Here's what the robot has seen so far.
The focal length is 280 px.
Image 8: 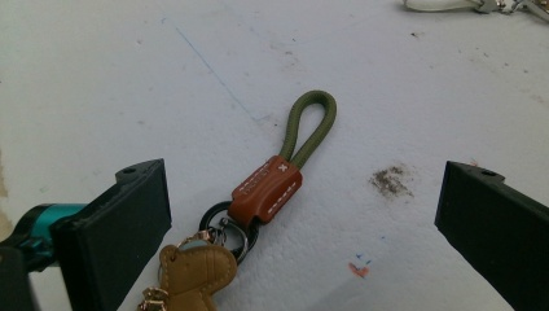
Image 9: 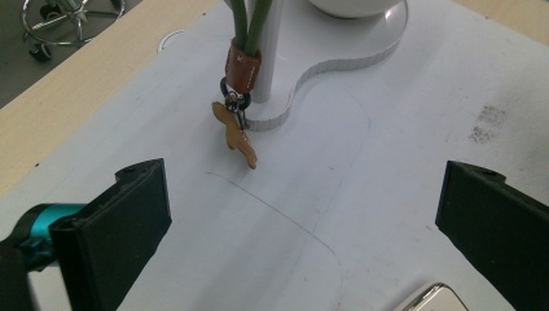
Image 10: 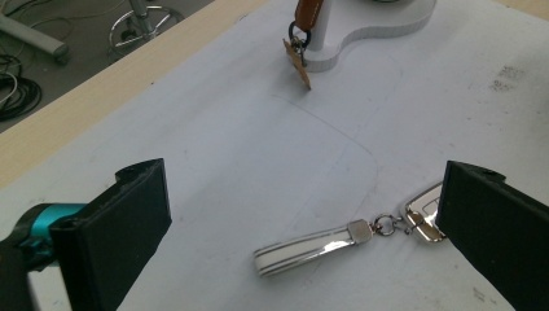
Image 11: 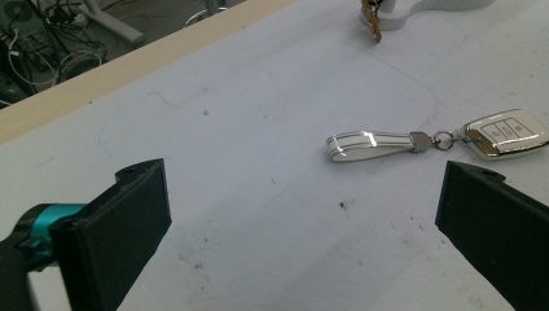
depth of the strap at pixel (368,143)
I'd estimate 9.0 inches.

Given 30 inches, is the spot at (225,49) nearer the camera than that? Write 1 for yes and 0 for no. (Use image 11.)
1

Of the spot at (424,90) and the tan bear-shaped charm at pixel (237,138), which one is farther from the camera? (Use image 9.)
The spot at (424,90) is deeper.

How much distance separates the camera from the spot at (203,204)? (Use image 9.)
Depth: 8.4 inches.

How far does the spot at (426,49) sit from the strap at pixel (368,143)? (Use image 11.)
About 7.2 inches, straight-line.

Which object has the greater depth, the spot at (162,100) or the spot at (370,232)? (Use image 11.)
Farther: the spot at (162,100)

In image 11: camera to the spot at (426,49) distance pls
Somewhere near 12.9 inches.

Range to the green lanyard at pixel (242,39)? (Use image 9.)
It's 6.5 inches away.

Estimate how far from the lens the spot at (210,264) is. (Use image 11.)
7.7 inches from the camera.

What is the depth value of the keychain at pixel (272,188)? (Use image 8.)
The camera is 5.5 inches from the keychain at pixel (272,188).

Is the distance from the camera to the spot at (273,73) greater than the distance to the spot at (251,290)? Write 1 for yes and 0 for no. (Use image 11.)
1

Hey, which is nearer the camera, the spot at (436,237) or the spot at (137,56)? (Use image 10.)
The spot at (436,237).

